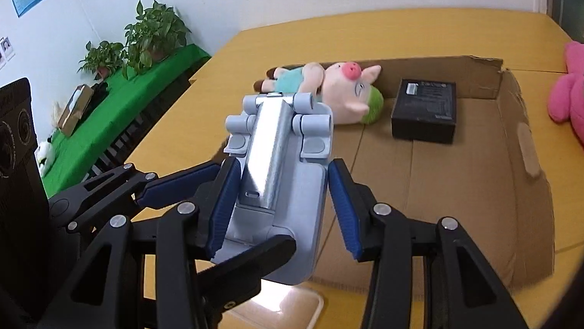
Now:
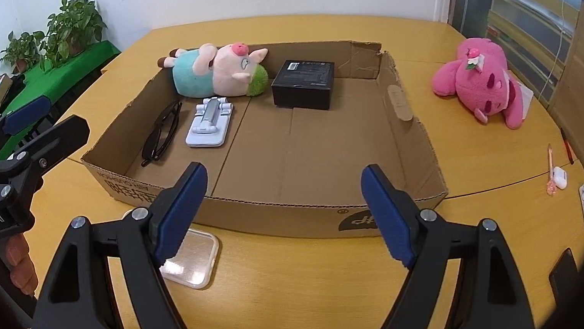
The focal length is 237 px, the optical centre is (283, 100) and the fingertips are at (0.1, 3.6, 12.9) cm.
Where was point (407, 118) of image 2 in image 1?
[534, 172]
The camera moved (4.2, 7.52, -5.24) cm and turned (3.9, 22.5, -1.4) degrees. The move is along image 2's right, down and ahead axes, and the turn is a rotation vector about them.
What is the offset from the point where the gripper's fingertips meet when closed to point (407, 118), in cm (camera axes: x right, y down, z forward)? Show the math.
Same point in image 1: (534, 172)
Lens distortion: too large to triangulate
Estimated depth ≈ 28.2 cm
Right of the camera ≈ 16.3 cm
Down from the camera ≈ 2.3 cm
Offset = (right, down, depth) − fingertips = (16.3, 2.3, 28.2) − (0.1, 3.6, 12.9) = (16.2, -1.3, 15.3) cm
Between the fingers? no
